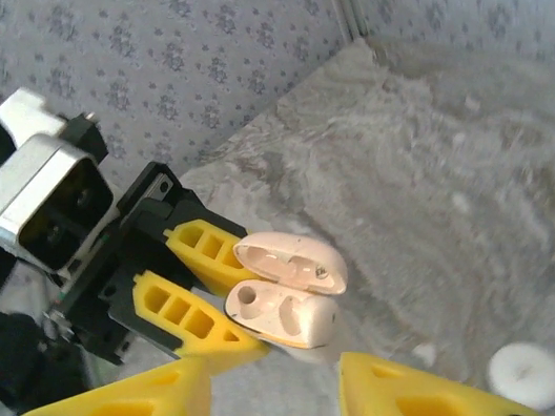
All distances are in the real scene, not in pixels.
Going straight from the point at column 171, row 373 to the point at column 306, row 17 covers 82.3 centimeters.
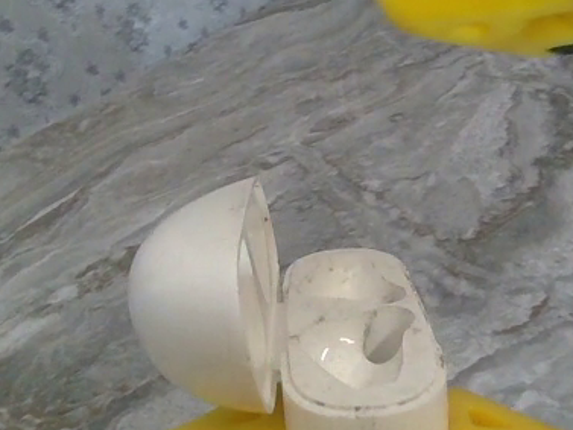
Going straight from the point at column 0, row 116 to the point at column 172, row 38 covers 19.2 centimeters.
